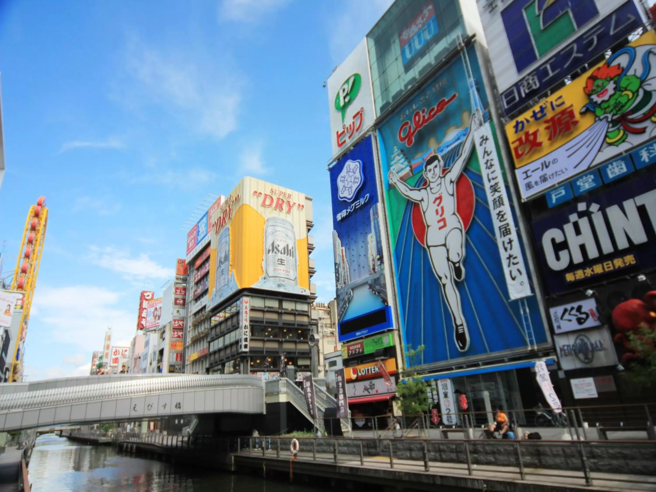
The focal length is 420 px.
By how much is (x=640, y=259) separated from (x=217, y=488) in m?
28.2

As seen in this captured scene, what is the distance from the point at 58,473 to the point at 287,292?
40239 millimetres

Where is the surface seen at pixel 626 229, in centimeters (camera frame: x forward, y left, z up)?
(2283, -1633, 93)

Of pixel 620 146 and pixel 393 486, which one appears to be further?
pixel 620 146

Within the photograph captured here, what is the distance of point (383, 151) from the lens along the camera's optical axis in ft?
143

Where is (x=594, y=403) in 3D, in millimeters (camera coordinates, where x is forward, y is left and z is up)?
(22875, -14627, -8659)

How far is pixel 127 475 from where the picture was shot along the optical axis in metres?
37.2

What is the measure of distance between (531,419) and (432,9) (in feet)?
121

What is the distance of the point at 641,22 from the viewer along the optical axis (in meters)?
24.2

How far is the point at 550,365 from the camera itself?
25.8 m

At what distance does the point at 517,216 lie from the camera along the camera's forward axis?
29.2 m

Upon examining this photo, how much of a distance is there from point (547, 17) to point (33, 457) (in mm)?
86025

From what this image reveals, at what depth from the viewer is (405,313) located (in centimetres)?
3822

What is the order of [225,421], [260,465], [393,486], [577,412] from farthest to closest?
[225,421] > [260,465] > [577,412] > [393,486]

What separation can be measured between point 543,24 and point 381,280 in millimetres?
24161

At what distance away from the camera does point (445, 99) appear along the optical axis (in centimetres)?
3672

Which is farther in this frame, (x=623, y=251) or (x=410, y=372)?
(x=410, y=372)

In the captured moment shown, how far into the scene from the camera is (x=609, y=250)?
2338cm

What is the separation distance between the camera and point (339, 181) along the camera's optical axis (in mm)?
49562

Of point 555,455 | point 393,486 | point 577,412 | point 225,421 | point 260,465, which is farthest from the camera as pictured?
point 225,421

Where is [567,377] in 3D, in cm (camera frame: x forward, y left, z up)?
(2442, -1402, -772)

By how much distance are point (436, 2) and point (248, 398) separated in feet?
132
